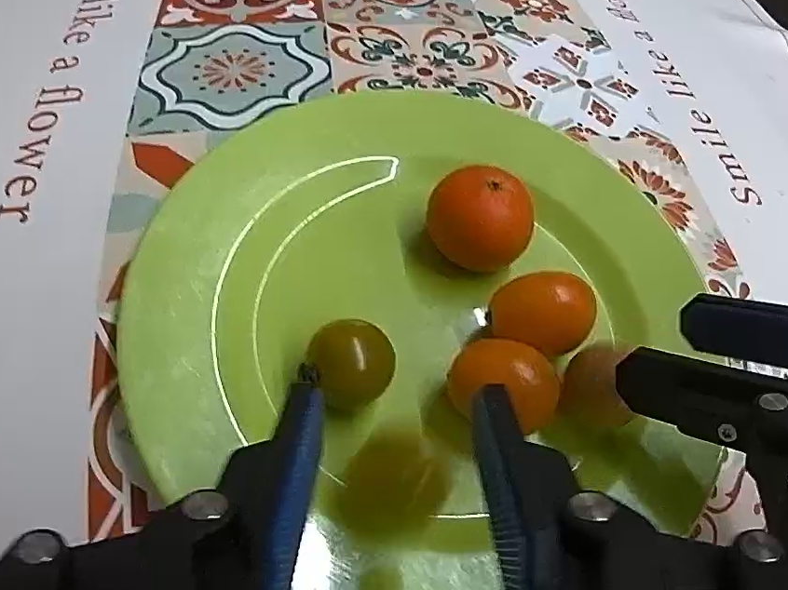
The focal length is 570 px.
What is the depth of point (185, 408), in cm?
15.7
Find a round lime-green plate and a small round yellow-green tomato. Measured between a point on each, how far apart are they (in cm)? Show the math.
Round lime-green plate: pixel (292, 229), depth ≈ 21.2 cm
Small round yellow-green tomato: pixel (349, 355), depth ≈ 16.6 cm
Gap in the image plane ≈ 4.6 cm
Depth gap = 21.2 - 16.6 = 4.6 cm
Straight-line distance = √(gap in the image plane² + depth gap²) = √(4.6² + 4.6²) = 6.5 cm
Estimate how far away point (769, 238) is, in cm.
27.4
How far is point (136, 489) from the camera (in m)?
0.156
